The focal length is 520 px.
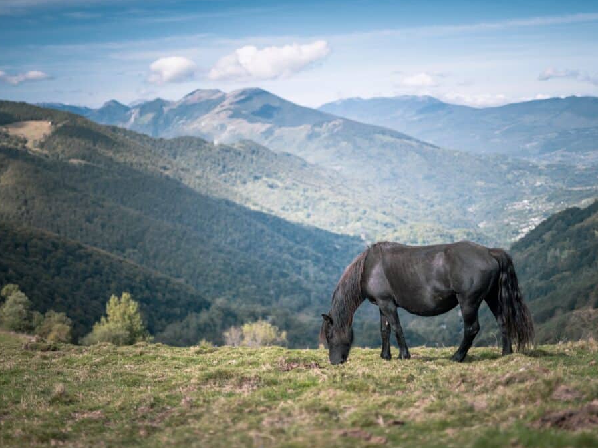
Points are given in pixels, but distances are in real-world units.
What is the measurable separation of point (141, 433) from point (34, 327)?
5525 cm

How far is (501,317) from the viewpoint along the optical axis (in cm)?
1444

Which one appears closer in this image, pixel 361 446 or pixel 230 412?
pixel 361 446

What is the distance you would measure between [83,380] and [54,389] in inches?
56.7

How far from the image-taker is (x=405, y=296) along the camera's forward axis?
1484 cm

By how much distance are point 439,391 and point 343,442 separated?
143 inches

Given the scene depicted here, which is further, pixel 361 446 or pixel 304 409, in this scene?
pixel 304 409

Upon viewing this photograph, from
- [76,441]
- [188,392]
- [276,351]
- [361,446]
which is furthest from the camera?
[276,351]

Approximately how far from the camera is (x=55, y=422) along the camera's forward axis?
10900 mm

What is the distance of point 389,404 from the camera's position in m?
10.2

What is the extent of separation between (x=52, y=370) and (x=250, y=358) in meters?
6.28

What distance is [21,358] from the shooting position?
18.9m

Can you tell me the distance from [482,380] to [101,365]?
40.6ft

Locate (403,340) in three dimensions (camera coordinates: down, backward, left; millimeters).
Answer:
(3364, -15016, -3031)

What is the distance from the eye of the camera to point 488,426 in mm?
8523

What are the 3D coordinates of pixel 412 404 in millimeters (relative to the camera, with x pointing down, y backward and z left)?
(3558, -10243, -2239)

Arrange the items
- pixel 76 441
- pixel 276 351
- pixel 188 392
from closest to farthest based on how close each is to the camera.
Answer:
pixel 76 441
pixel 188 392
pixel 276 351

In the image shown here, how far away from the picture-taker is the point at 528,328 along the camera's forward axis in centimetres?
1435

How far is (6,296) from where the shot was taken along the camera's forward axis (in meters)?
77.7

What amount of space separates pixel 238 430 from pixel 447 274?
746 centimetres

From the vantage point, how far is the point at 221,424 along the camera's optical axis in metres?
9.83

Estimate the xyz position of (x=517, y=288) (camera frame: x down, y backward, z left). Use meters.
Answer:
(1.79, -14.29, -6.02)
